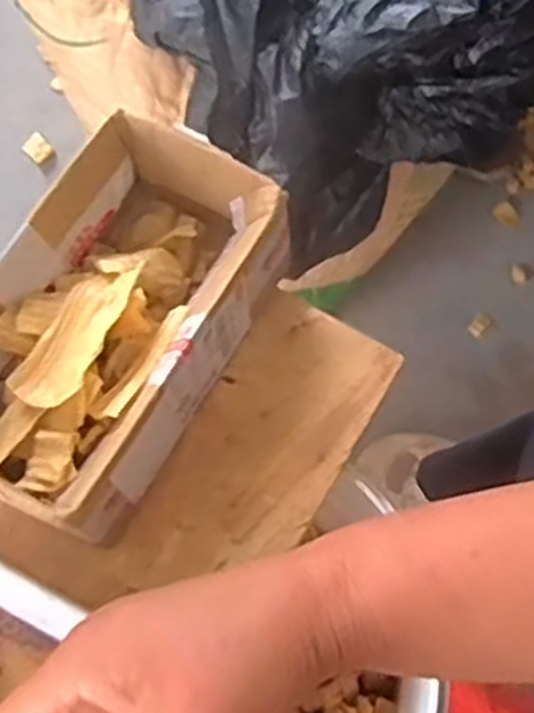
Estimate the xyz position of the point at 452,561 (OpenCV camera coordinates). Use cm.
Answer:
(6.7, 7.4, 32.7)

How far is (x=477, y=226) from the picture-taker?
38.98 inches

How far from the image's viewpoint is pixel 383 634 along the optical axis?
325 mm

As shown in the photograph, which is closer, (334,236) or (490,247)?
(334,236)

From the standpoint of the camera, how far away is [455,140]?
2.348 feet

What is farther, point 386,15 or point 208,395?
point 386,15

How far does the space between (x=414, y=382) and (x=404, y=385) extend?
0.035 ft

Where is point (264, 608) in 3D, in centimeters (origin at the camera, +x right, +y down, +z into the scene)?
(0.0, 8.8, 31.9)

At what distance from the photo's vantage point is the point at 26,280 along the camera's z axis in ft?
1.69

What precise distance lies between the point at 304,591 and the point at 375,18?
1.637 ft

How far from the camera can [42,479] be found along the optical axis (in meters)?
0.49

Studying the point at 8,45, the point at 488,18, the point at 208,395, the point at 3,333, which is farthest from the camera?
the point at 8,45

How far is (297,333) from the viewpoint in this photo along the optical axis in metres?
0.56

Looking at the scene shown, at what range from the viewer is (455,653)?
327mm

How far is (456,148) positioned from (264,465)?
1.070ft

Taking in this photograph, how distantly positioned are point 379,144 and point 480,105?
0.09m

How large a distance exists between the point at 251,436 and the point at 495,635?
0.805 feet

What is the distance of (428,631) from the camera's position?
0.33m

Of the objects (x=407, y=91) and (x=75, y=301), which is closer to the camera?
(x=75, y=301)

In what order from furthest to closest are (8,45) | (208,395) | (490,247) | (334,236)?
(8,45)
(490,247)
(334,236)
(208,395)

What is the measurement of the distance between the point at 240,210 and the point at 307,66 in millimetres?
223

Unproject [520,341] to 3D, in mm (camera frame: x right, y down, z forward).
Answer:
(269, -16, 945)

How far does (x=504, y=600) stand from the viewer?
0.32 metres
